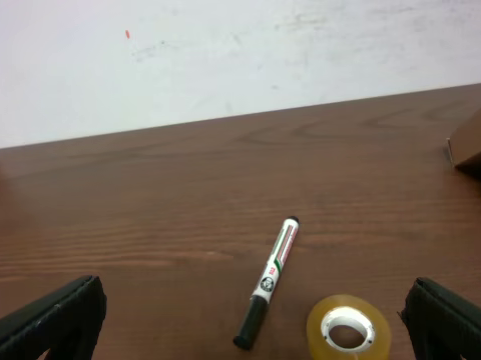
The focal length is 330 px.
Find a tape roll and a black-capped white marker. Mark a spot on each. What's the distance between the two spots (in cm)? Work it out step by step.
Tape roll: at (342, 313), depth ≈ 23.2 cm
Black-capped white marker: at (262, 295), depth ≈ 26.0 cm
Difference across the image ≈ 5.7 cm
Depth difference = 26.0 - 23.2 = 2.8 cm
Straight-line distance = sqrt(difference across the image^2 + depth difference^2) = sqrt(5.7^2 + 2.8^2) = 6.4 cm
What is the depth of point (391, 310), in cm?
24.8
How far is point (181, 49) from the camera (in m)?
0.543
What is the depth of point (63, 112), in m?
0.606
